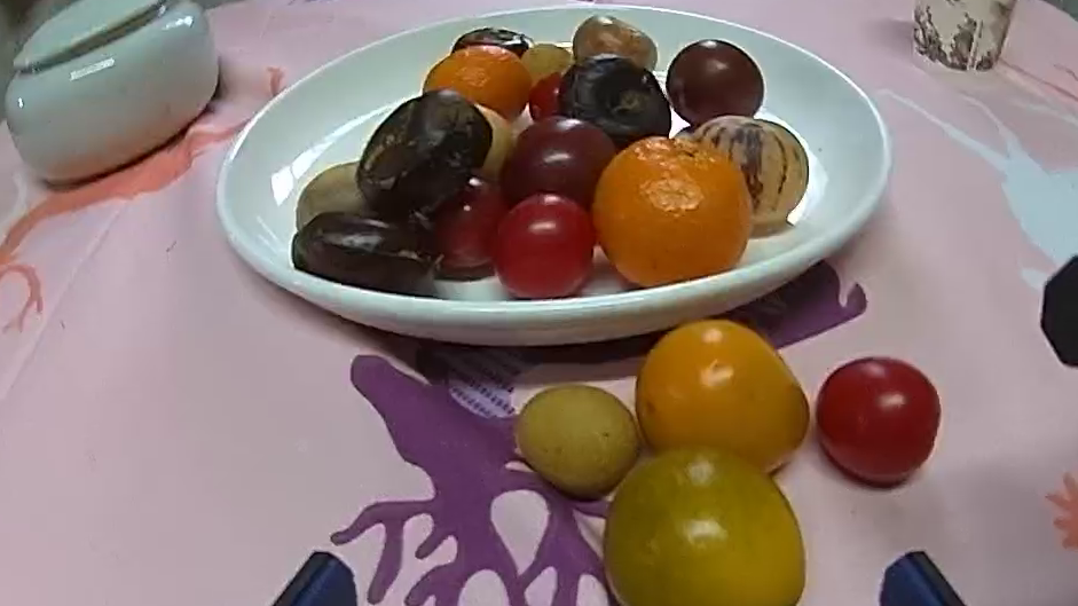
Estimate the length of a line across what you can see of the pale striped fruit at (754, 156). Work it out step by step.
Real span ≈ 3.7 cm
Edge pixels: (727, 118), (794, 211)
Span in the image = √((794 − 727)² + (211 − 118)²) = 115 px
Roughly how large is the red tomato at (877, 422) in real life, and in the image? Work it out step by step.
Real span ≈ 3.2 cm
Edge pixels: (877, 356), (877, 487)
Span in the image = 487 − 356 = 131 px
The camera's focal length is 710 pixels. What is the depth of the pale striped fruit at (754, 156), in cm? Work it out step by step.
Distance from the camera = focal length × real span ÷ span in the image = 710 × 3.7 ÷ 115 = 22.8 cm
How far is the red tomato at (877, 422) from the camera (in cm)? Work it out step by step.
Distance from the camera = focal length × real span ÷ span in the image = 710 × 3.2 ÷ 131 = 17.3 cm
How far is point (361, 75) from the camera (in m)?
0.304
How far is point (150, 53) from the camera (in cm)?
28.5
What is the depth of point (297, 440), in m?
0.178
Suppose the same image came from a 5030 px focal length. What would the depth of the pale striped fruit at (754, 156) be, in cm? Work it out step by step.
Distance from the camera = focal length × real span ÷ span in the image = 5030 × 3.7 ÷ 115 = 161.8 cm
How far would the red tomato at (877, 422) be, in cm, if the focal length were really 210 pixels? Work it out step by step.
Distance from the camera = focal length × real span ÷ span in the image = 210 × 3.2 ÷ 131 = 5.1 cm
